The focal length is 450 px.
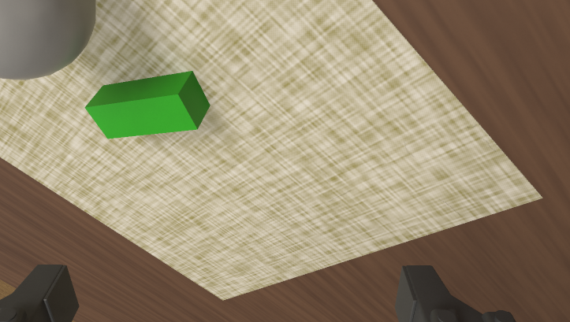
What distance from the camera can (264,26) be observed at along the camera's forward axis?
0.693ft

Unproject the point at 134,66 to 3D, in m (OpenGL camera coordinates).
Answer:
(-0.082, 0.052, -0.246)

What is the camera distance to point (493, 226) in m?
0.28

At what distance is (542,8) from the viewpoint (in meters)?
0.18

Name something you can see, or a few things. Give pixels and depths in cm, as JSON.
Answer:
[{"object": "ball", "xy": [15, 17], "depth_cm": 16.5}, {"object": "block", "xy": [149, 105], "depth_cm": 23.6}]

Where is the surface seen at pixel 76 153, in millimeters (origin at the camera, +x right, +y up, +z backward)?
(-146, 6, -315)

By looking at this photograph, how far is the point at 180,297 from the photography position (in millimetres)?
449

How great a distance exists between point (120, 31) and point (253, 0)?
0.250 feet

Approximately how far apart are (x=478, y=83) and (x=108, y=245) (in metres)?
0.33

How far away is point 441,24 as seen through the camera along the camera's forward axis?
0.634 feet

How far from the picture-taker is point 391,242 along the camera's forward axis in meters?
0.31

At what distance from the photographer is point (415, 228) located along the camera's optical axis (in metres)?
0.29

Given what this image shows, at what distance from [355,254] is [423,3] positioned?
19.2 centimetres

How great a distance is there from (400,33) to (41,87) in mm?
214

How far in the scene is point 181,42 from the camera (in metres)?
0.23
